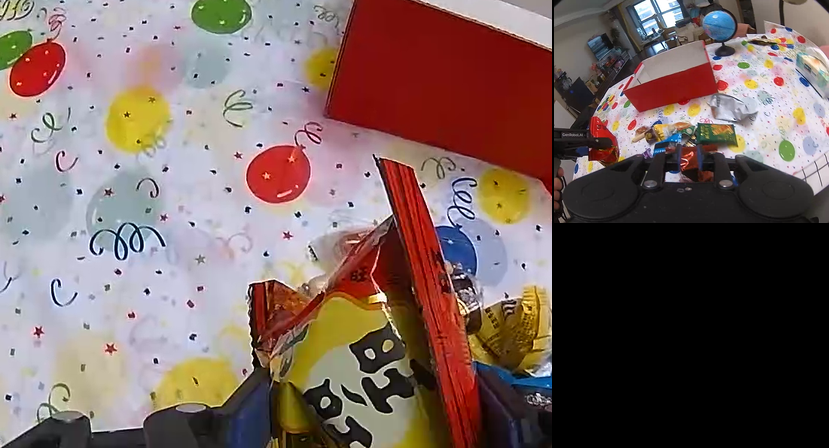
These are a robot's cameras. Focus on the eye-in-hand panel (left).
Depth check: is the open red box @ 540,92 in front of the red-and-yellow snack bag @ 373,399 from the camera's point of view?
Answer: nope
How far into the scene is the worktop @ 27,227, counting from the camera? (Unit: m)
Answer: 0.296 meters
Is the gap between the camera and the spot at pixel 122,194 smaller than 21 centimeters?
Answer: nope
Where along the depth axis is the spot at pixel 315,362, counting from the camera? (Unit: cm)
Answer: 12.8 centimeters
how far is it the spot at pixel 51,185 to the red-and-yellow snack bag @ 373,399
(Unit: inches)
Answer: 9.9 inches
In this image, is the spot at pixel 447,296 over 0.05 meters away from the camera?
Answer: yep
